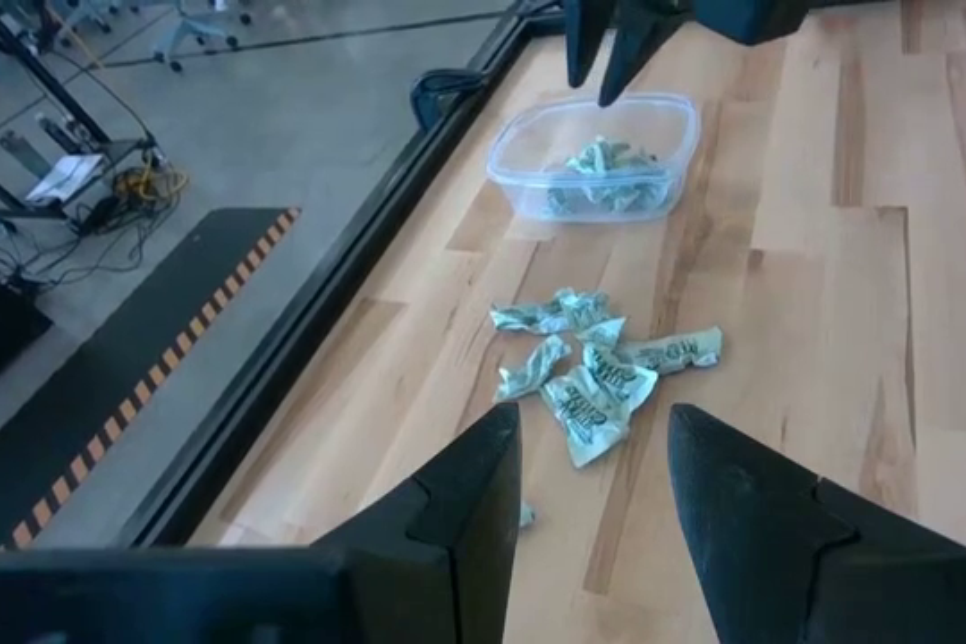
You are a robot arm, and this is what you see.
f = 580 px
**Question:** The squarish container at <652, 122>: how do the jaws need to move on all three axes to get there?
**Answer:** 2.9 inches to the right / 2.0 inches up / 15.4 inches forward

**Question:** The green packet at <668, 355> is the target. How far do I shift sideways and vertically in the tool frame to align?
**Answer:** 2.3 inches to the right / 2.7 inches down

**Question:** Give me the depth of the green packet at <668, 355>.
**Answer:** 12.5 inches

